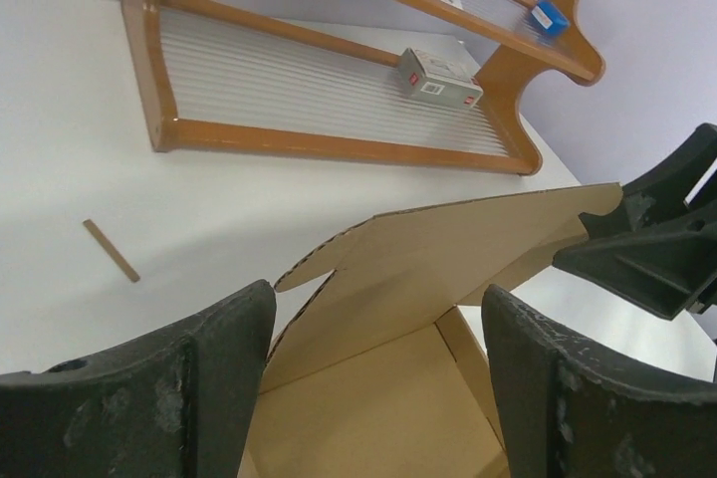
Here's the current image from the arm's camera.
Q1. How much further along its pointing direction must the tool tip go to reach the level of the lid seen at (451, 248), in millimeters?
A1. ~41 millimeters.

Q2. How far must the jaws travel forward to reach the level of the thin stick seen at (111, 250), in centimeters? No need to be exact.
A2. ~8 centimeters.

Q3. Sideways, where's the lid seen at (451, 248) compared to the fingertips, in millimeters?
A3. 32 millimeters right.

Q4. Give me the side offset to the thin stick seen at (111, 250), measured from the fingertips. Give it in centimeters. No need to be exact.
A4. 17 centimeters left.

